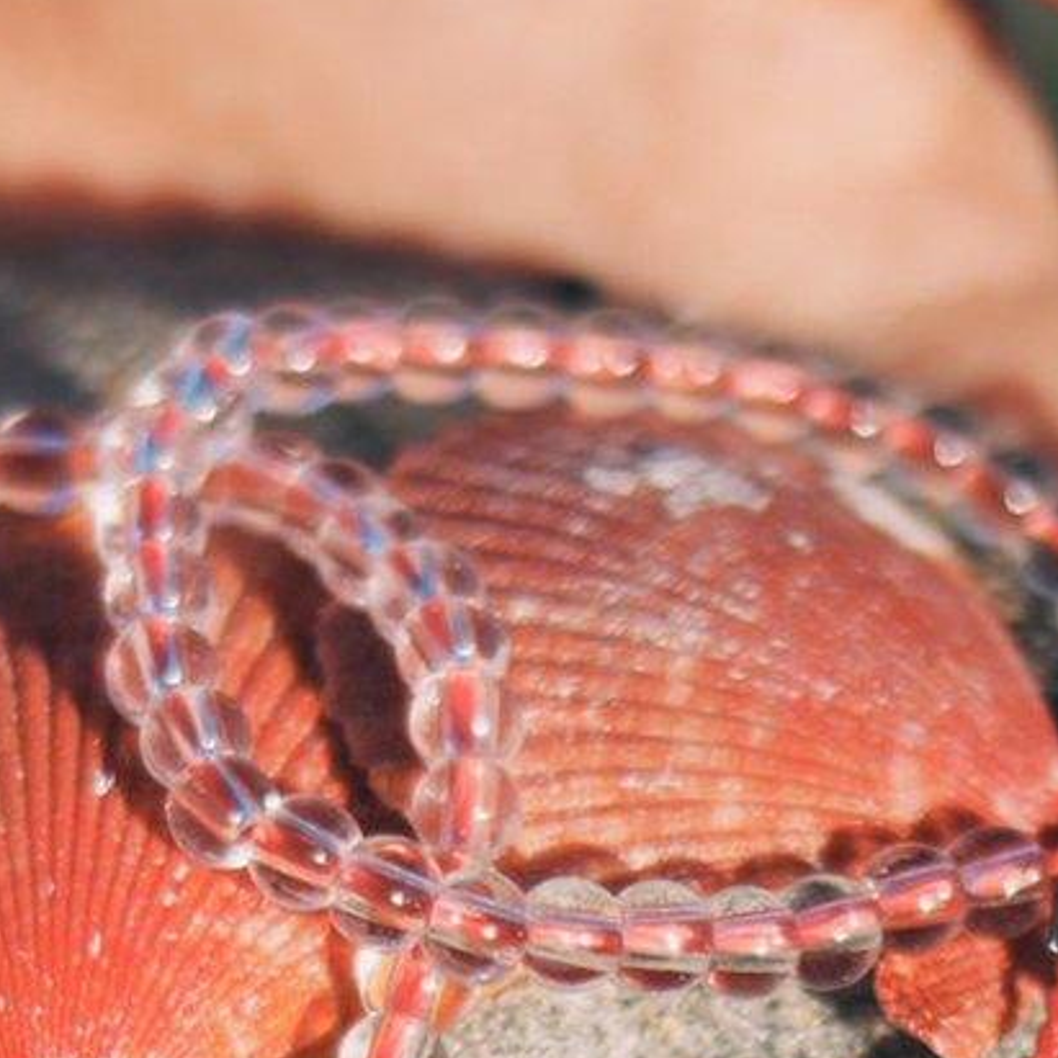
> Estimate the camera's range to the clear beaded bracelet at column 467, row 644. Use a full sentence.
From the look of it, the clear beaded bracelet at column 467, row 644 is 24.2cm from the camera.
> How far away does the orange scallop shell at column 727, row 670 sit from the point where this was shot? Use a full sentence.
The camera is separated from the orange scallop shell at column 727, row 670 by 24.6cm.
